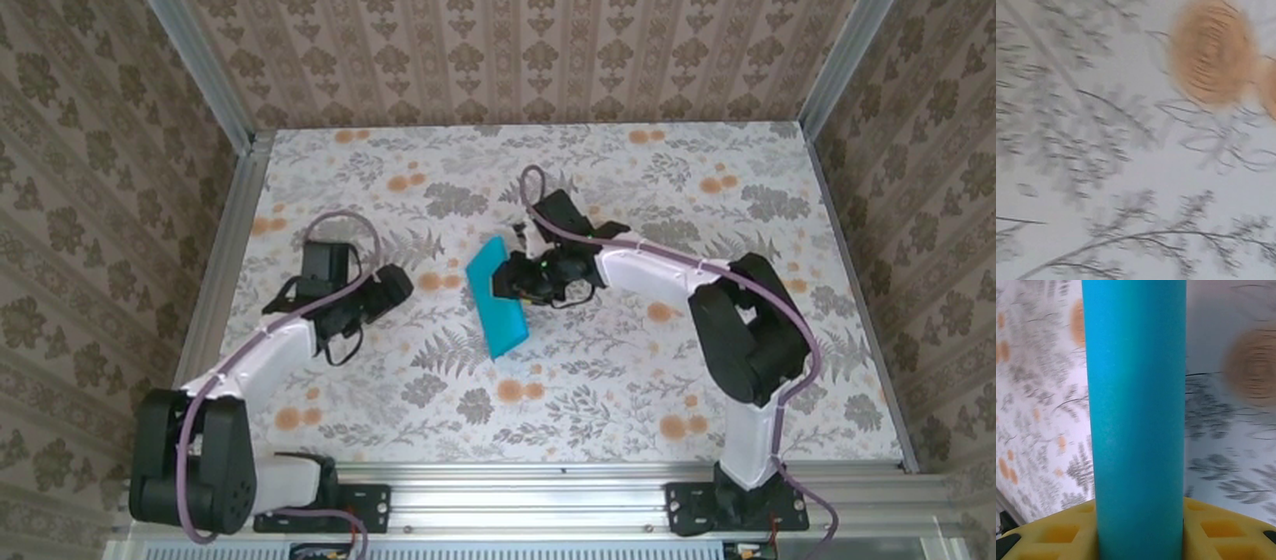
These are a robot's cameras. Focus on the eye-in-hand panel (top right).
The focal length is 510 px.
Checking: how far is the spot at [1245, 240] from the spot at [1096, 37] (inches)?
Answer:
approximately 3.9 in
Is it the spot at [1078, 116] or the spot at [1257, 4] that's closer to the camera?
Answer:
the spot at [1078, 116]
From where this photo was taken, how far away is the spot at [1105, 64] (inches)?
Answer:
approximately 6.5 in
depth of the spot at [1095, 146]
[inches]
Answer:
approximately 6.5 in
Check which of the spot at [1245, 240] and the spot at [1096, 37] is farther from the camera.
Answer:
the spot at [1245, 240]
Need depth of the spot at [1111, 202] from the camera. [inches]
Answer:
approximately 6.8 in
